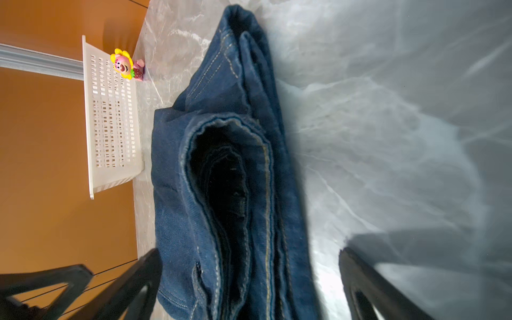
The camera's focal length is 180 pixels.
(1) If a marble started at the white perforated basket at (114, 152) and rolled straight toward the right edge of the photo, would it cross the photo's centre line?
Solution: Yes
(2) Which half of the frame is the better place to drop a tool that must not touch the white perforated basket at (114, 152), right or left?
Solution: Right
